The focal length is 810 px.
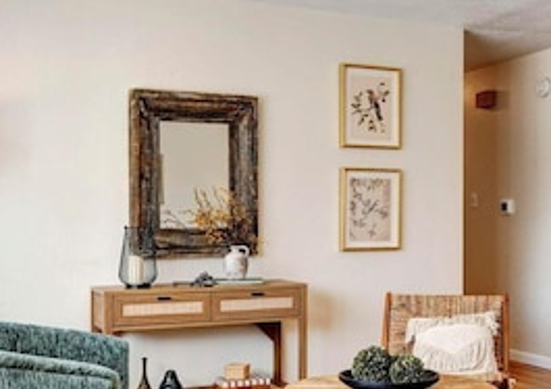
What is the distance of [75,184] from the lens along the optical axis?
172 inches

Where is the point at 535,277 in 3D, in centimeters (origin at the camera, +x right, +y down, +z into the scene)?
(201, 64, 607)

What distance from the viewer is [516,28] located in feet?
17.5

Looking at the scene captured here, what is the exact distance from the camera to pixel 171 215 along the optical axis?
14.8ft

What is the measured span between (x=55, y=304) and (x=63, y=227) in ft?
1.33

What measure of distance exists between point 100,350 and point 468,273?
14.7ft

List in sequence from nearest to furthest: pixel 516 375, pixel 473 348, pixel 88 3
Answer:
pixel 473 348 → pixel 88 3 → pixel 516 375

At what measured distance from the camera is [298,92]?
487cm

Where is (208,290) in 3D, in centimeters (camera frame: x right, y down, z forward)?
(-34, 50, 422)

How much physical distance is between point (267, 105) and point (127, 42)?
0.84 meters

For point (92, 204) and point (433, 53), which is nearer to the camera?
point (92, 204)

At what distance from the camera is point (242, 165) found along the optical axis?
4.68m

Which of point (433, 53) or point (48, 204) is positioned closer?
point (48, 204)

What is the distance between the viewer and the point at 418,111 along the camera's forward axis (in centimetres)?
518

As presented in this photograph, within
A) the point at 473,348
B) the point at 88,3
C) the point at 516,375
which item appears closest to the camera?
the point at 473,348

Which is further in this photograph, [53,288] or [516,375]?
[516,375]

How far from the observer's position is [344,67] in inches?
196

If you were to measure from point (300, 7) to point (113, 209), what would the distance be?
1.61 metres

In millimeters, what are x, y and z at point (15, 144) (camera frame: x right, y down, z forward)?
(-1313, -240, 4278)

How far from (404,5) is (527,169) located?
2.04m

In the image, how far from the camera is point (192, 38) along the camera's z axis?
4.66 metres

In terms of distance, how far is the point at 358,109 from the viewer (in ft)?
16.4

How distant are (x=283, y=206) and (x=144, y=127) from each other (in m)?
0.91
